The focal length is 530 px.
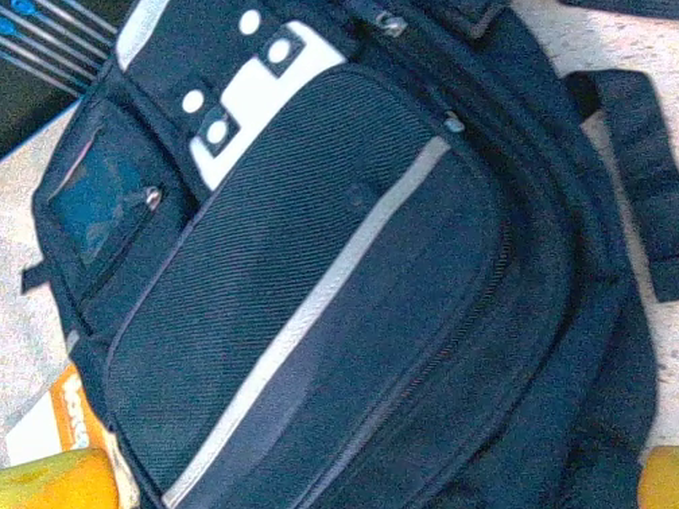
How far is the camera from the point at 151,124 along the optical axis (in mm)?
367

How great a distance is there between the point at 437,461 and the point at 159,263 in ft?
0.67

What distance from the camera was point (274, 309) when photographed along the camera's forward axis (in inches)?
9.99

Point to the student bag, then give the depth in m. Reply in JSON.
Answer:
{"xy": [340, 315], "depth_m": 0.228}

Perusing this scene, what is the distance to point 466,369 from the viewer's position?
7.79 inches

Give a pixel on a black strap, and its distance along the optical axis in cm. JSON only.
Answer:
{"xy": [650, 194], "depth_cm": 22.3}

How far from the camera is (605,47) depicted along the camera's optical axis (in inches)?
10.14

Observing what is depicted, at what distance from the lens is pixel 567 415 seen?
0.584 feet

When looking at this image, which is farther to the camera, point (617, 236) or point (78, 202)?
point (78, 202)

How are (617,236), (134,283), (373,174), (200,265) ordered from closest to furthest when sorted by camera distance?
(617,236)
(373,174)
(200,265)
(134,283)

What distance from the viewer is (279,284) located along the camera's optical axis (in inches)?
10.05

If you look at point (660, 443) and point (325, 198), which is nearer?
point (660, 443)

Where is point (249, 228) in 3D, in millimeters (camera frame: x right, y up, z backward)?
(-46, 13, -277)

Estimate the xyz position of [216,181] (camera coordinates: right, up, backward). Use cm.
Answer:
(-7.1, 4.2, -31.2)

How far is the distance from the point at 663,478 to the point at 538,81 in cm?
19.3

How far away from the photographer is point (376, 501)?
0.702 ft

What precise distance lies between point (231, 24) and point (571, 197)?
0.24m

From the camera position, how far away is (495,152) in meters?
0.21

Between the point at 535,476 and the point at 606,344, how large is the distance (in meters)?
0.06
